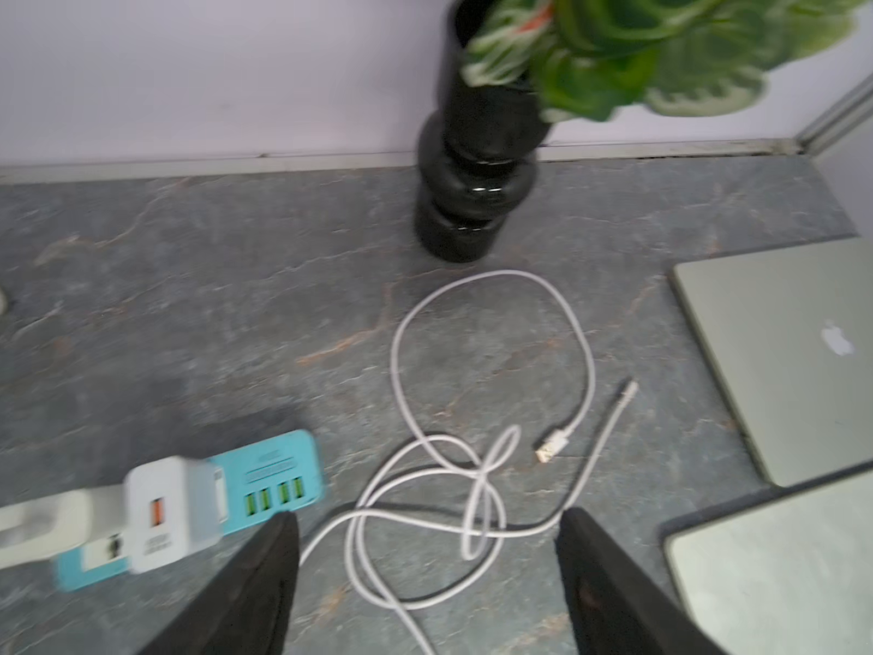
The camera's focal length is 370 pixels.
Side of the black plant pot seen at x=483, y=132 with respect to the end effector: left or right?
Right
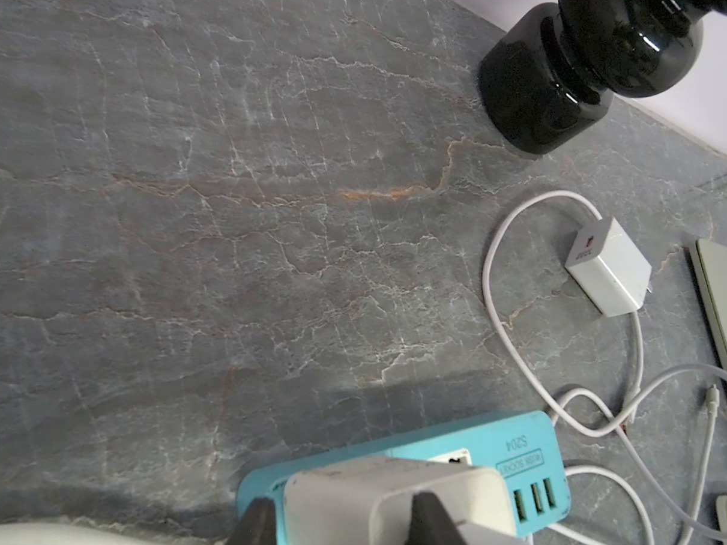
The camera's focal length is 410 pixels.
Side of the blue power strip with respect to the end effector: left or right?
Right
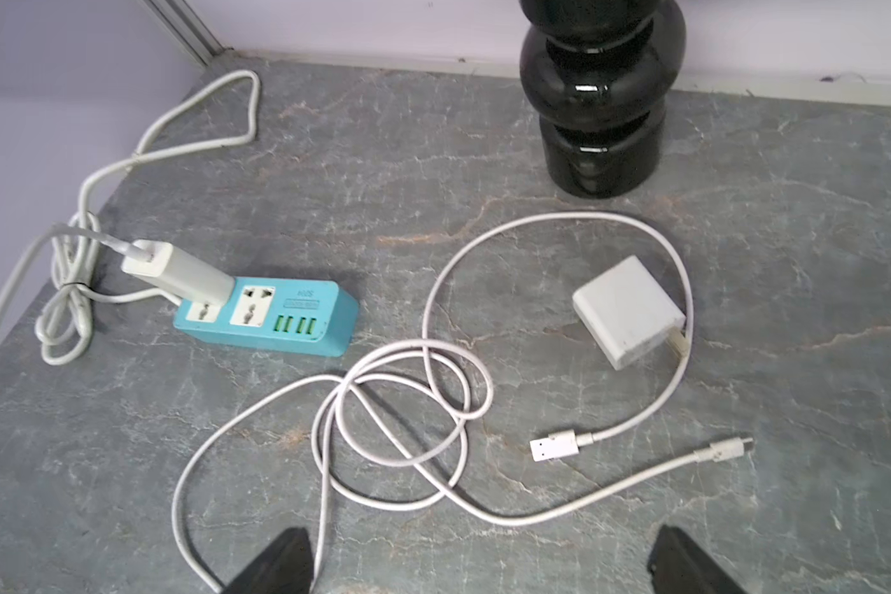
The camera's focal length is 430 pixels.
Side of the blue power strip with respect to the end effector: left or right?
Left
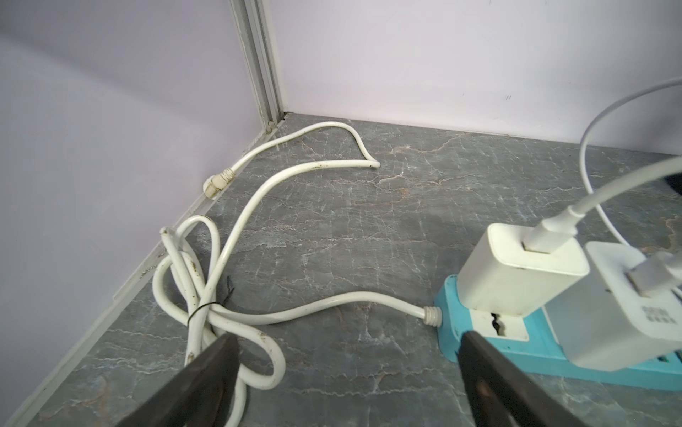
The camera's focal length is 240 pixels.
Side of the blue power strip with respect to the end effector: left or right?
Right
